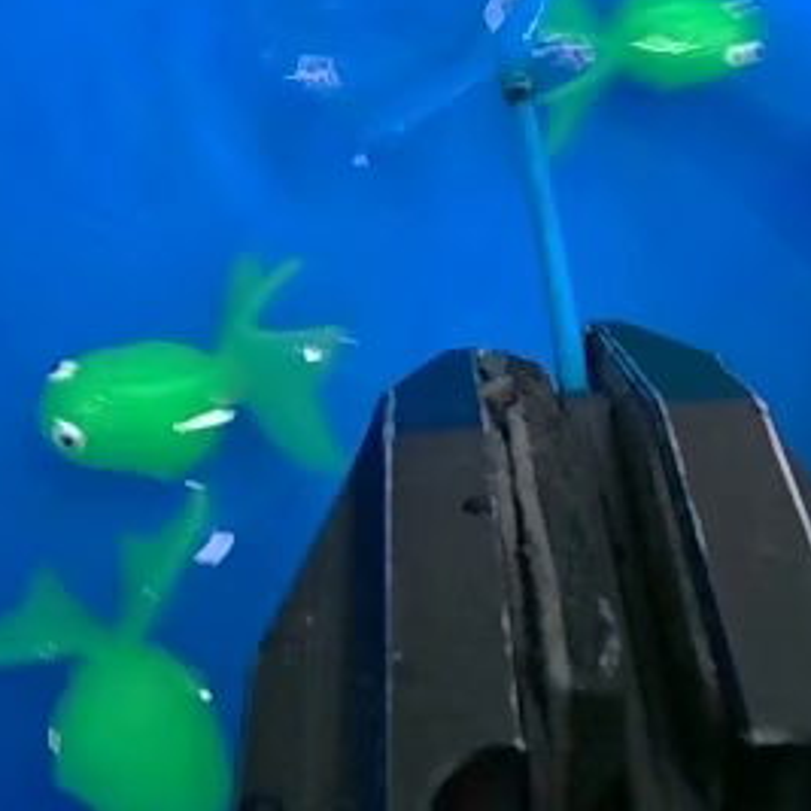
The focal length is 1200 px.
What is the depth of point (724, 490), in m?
0.068
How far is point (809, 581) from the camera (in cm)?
6.4
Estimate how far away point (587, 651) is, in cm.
6.3
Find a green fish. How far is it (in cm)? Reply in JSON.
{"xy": [144, 408], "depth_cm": 15.5}
